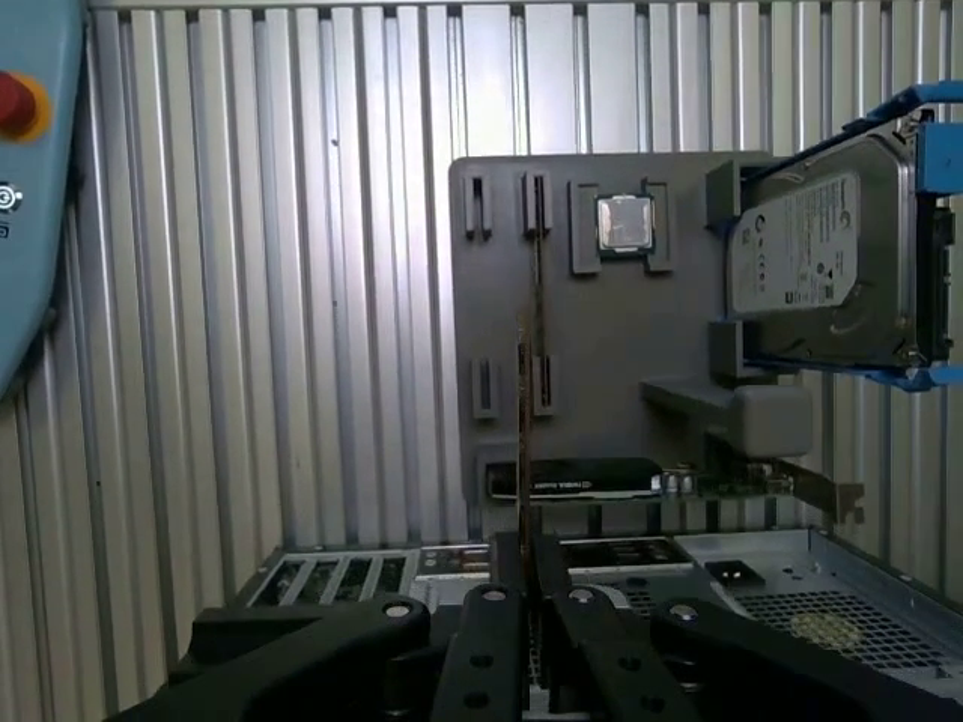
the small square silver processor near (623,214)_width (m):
0.033
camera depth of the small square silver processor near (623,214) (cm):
35.6
